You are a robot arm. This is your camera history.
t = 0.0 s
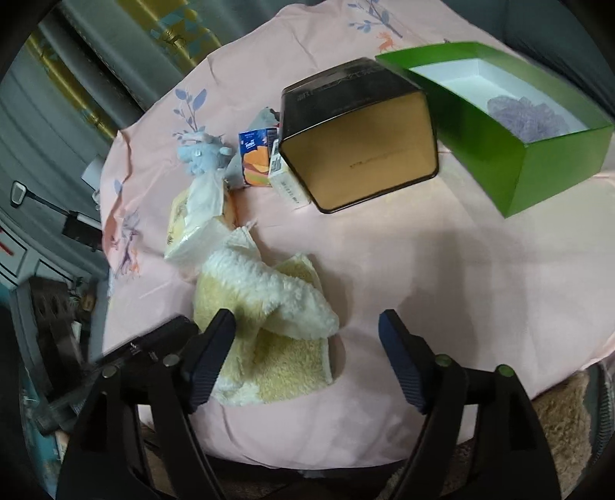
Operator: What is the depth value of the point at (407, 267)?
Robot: It's about 16.4cm away.
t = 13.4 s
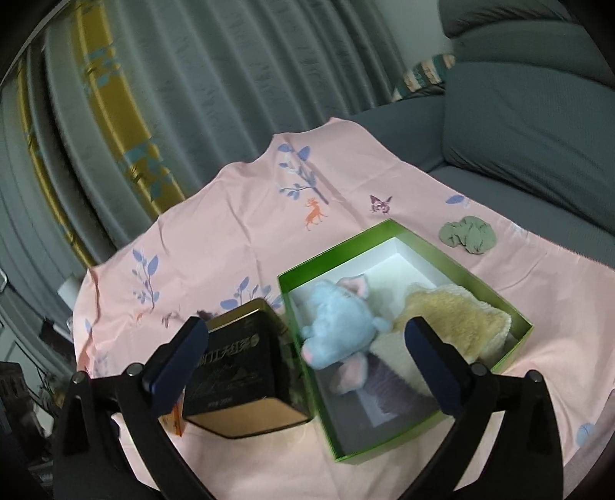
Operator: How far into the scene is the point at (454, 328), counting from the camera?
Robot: Estimated at 17.4cm.
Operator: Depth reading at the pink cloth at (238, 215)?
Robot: About 62.2cm.
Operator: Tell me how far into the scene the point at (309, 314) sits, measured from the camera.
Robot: Its depth is about 35.6cm.
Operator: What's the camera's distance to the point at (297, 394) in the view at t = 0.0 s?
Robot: It's 14.2cm away.
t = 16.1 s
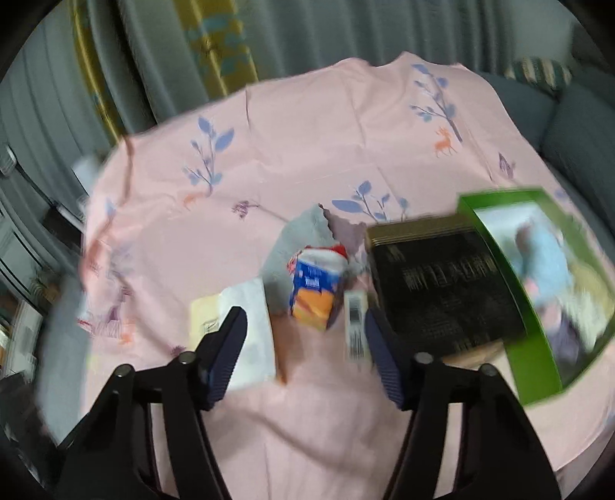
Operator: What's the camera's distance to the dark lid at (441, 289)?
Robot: 16.4cm.
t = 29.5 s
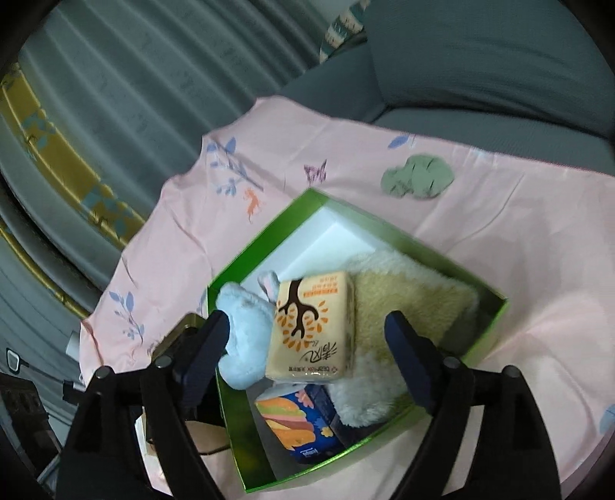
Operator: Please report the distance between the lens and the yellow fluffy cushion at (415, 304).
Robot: Looks like 12.6cm.
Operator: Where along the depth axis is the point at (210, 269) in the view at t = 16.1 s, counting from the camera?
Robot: Somewhere near 36.3cm.
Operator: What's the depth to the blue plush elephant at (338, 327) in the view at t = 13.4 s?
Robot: Roughly 21.3cm from the viewpoint.
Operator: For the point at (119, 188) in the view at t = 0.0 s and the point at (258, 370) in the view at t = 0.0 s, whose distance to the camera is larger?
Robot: The point at (119, 188) in the view at t = 0.0 s, I'd say.
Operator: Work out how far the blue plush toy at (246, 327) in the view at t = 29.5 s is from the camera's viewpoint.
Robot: 17.3cm.
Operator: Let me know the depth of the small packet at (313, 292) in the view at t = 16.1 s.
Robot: Approximately 24.2cm.
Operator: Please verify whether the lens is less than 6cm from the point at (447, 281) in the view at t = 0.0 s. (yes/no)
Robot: No.
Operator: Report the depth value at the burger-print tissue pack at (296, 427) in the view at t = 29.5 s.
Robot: That's 13.1cm.
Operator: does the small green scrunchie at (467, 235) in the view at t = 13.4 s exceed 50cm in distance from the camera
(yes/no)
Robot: No.
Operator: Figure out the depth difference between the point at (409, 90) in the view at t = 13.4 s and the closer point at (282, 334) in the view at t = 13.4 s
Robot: The point at (409, 90) in the view at t = 13.4 s is 44.0cm farther back.
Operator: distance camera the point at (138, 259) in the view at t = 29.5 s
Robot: About 57.3cm.
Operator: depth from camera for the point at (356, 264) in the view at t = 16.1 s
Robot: 29.7cm, roughly.
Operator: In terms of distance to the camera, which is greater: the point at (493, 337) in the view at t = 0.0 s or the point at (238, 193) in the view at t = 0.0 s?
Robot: Probably the point at (238, 193) in the view at t = 0.0 s.
